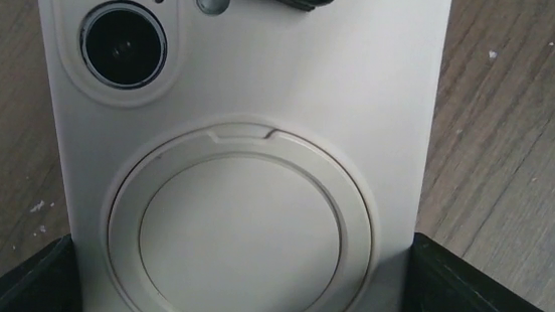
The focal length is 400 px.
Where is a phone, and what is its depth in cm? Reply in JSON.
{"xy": [243, 133], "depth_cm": 7.4}
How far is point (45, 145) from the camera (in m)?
0.347
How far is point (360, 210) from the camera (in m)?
0.077
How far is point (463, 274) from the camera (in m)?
0.069
